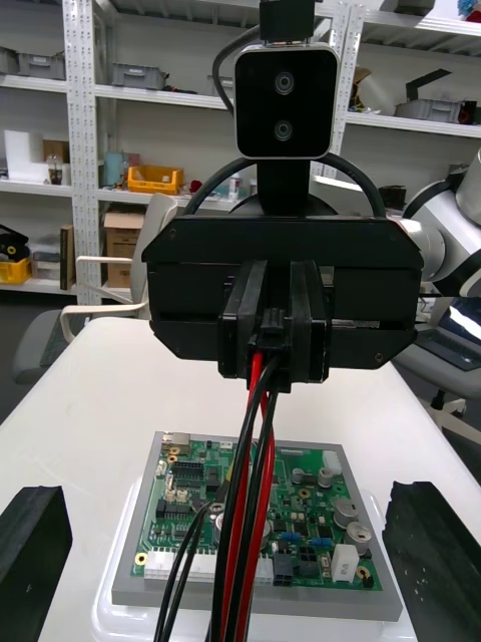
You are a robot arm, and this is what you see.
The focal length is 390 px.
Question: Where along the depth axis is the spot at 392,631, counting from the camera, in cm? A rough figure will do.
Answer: Roughly 28 cm.

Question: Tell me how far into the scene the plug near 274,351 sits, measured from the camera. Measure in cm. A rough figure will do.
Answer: Roughly 10 cm.

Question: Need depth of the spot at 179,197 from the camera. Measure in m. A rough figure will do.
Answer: Roughly 2.51 m.

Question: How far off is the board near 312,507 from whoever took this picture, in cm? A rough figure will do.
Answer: Roughly 33 cm.

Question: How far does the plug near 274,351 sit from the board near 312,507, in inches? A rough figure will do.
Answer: Roughly 11 in.

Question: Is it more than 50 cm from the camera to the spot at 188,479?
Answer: No.

